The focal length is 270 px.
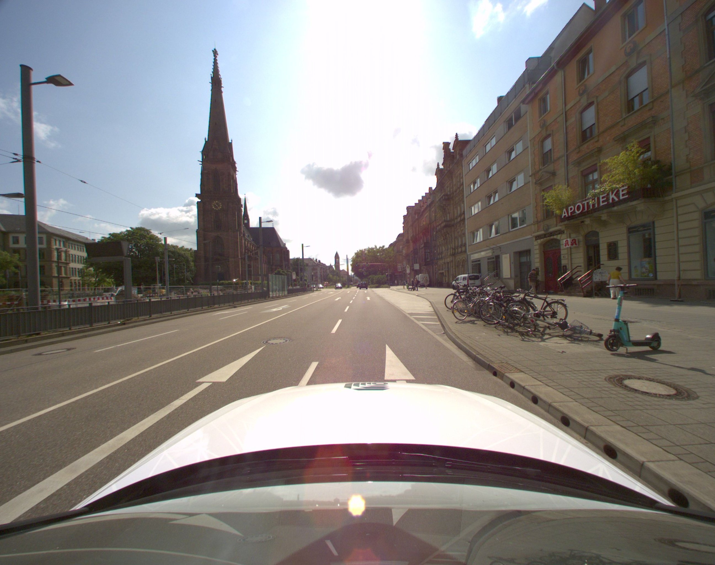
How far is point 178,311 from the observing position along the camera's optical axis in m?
15.2

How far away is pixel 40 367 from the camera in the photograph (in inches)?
219

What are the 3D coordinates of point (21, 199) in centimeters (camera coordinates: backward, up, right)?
(-887, 266, -1130)

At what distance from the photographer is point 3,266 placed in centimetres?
5785

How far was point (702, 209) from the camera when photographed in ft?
35.2

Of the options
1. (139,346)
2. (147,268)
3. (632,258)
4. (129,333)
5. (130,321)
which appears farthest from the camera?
(147,268)

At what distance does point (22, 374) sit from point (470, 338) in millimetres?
9275

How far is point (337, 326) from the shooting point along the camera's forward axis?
9232 mm

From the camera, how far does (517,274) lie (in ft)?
79.4

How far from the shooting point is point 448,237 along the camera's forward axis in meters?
40.8

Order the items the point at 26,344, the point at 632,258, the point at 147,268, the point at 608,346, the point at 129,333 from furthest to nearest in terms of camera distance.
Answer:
the point at 147,268 > the point at 632,258 > the point at 129,333 > the point at 26,344 > the point at 608,346

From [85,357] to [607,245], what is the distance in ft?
73.2

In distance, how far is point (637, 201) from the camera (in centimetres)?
1221

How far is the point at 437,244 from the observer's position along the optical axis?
48268 millimetres

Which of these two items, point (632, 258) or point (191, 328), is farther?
point (632, 258)

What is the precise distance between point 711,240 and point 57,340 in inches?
951

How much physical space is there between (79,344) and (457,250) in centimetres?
3788

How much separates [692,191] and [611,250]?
4241mm

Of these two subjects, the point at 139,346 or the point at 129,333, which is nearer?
the point at 139,346

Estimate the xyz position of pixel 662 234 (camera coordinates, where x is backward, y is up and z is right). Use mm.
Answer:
(-12209, 2087, 13705)

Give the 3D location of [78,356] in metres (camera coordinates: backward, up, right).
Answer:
(-6.55, -1.82, -6.95)

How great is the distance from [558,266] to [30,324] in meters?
26.8
